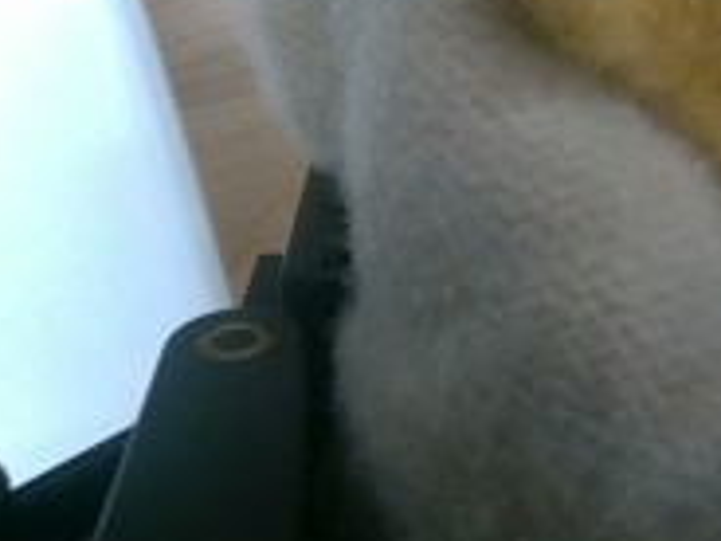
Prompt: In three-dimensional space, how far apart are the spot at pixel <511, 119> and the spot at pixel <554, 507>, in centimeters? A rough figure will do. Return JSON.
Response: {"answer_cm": 3}

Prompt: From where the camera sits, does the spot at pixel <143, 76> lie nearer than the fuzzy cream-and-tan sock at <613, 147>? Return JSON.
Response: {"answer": false}

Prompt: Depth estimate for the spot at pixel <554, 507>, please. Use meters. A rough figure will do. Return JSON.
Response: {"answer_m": 0.06}

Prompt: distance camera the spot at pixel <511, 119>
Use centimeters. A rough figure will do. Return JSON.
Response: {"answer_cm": 6}

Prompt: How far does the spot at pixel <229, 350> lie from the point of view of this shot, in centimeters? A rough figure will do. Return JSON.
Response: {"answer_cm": 8}

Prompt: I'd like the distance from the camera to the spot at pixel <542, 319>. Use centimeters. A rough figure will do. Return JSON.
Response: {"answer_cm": 6}

